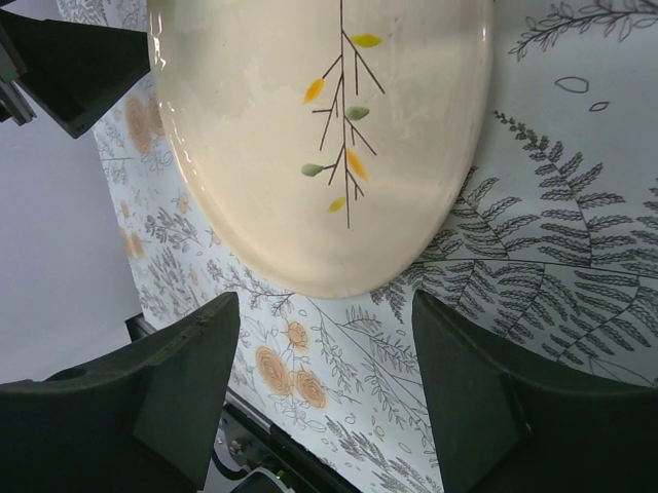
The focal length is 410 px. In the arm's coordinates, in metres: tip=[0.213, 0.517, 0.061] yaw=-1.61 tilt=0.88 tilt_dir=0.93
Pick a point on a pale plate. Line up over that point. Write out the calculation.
Pale plate: pixel (257, 76)
Going straight down, the gripper lands at: (391, 268)
Gap right in the picture ≈ -0.081 m
Gap up in the picture ≈ 0.076 m
Picture right, in the arm's axes = (cos(yaw), sin(yaw)) = (cos(-1.61), sin(-1.61)) = (-0.039, -0.999)
Picture up, in the arm's axes = (-sin(yaw), cos(yaw)) = (0.999, -0.039)
Move = gap right · picture right + gap up · picture up = -0.081 · (-0.039, -0.999) + 0.076 · (0.999, -0.039) = (0.079, 0.078) m
New position = tip + move = (0.213, 0.517) + (0.079, 0.078) = (0.292, 0.595) m
Distance to move = √(0.079² + 0.078²) = 0.111 m
Lined up before the move (within 0.02 m)? 0.111 ≥ 0.02, so no
